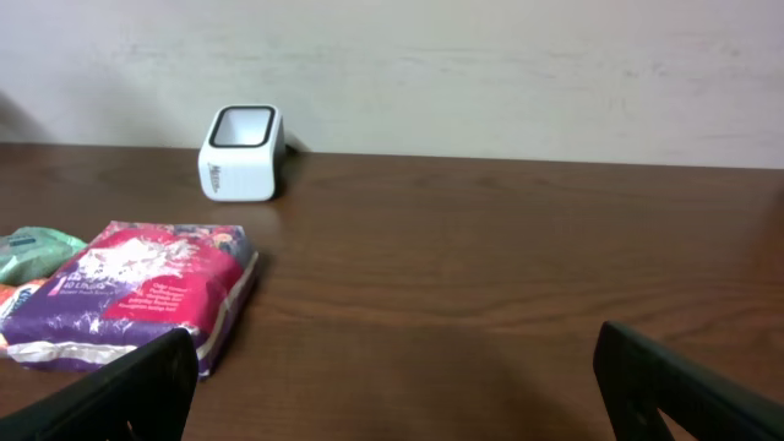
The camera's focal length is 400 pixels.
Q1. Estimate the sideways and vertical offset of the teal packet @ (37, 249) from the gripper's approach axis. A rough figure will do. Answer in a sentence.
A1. You'd move 30 cm to the left and 9 cm down.

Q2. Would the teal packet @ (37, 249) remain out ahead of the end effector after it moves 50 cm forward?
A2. No.

